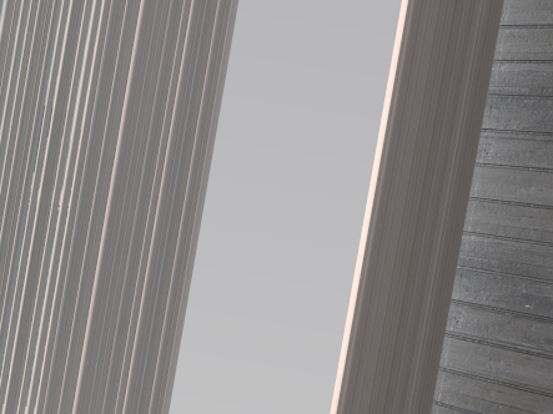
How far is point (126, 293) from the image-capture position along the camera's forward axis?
11.5ft

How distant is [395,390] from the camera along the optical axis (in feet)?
15.4

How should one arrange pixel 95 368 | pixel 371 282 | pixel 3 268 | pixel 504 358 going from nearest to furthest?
1. pixel 3 268
2. pixel 95 368
3. pixel 504 358
4. pixel 371 282

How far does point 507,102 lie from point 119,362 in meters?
1.67

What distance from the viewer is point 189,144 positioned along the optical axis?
12.0 ft

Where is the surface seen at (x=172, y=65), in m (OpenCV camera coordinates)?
(-0.33, -0.45, 3.56)

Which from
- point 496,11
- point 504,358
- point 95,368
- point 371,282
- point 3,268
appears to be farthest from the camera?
point 496,11

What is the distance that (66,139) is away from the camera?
3.28 metres

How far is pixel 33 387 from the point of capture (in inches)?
129

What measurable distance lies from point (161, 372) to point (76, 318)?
421mm

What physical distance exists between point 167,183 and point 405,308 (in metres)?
1.48

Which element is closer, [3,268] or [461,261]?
[3,268]

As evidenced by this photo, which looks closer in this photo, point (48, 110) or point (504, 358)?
point (48, 110)

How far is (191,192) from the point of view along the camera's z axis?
3.68 m

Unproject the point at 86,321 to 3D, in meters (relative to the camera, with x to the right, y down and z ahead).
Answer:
(-0.59, 0.35, 3.39)

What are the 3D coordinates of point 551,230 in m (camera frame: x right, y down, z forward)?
(0.94, 0.08, 3.86)

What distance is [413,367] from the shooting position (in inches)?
188

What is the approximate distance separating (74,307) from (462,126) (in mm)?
2151

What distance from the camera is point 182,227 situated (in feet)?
12.1

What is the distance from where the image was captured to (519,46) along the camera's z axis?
13.3ft

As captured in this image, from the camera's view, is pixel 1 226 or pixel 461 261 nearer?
pixel 1 226

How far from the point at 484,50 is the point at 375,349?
4.59ft

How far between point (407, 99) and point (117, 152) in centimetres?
149
